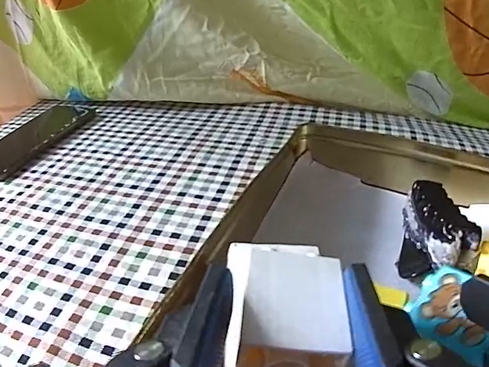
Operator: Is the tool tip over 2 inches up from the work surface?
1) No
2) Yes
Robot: 2
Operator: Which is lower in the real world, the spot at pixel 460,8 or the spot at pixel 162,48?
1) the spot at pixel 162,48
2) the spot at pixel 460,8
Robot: 1
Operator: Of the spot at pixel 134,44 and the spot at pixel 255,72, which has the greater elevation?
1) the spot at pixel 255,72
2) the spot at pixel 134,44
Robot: 2
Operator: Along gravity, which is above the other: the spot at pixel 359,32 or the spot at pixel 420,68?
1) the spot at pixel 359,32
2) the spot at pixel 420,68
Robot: 1
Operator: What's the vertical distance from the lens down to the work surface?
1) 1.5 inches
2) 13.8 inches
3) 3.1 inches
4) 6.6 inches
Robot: 4
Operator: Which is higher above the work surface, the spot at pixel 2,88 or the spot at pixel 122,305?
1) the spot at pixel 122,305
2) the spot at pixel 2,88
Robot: 2
